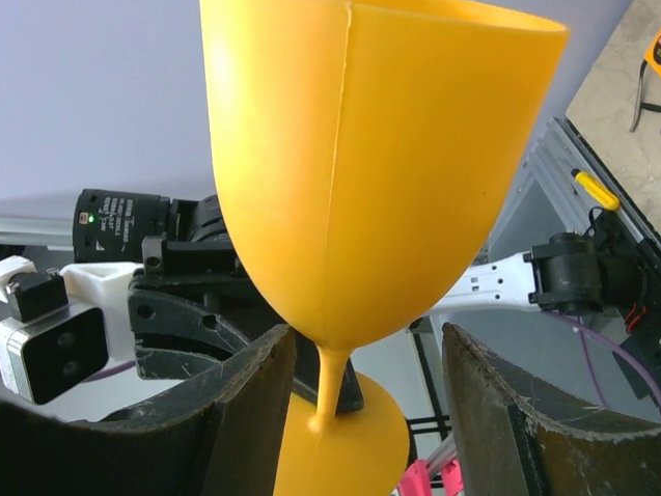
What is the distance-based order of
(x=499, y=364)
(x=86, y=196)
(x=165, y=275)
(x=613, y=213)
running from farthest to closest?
(x=613, y=213) > (x=86, y=196) > (x=165, y=275) > (x=499, y=364)

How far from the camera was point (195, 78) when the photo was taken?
602 mm

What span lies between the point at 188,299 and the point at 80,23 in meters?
0.486

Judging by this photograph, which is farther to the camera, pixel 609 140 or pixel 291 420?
pixel 609 140

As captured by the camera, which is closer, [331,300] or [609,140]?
[331,300]

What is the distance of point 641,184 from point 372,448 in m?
0.521

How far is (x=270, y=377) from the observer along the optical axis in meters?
0.108

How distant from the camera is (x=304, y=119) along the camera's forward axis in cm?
8.4

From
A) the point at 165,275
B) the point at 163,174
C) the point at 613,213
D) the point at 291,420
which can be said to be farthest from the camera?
the point at 163,174

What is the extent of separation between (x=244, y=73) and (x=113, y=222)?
239 millimetres

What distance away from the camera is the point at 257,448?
97 millimetres

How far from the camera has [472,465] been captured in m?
0.096

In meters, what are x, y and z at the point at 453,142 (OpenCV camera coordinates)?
(0.024, -0.020, 0.085)

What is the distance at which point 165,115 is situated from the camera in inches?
25.08

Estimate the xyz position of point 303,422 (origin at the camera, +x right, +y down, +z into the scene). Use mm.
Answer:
(-11, 72, 186)

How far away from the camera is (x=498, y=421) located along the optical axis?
77 mm

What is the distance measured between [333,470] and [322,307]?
0.297 feet

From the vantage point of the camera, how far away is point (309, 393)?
0.195 meters

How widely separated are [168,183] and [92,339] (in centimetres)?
51.1

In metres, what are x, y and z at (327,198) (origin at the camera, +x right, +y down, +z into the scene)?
(0.000, -0.010, 0.092)

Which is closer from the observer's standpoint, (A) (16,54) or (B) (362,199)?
(B) (362,199)

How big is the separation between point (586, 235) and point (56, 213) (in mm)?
802

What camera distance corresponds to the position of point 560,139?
0.665m
